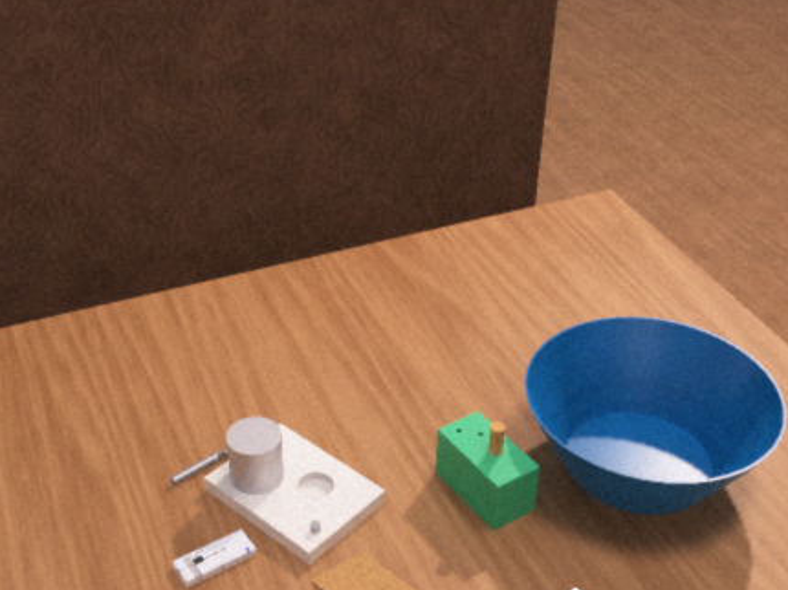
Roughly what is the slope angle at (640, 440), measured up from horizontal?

0 deg

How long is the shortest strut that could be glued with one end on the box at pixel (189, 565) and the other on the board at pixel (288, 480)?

1.3 centimeters

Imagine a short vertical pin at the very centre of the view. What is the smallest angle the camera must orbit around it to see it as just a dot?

54 deg

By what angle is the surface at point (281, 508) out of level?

0 deg

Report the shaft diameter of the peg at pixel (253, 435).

4.0 centimeters

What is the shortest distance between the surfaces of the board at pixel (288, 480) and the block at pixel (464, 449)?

4.9 centimeters

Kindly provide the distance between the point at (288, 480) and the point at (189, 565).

9.9 centimeters

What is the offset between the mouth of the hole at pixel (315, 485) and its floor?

0.8 centimeters

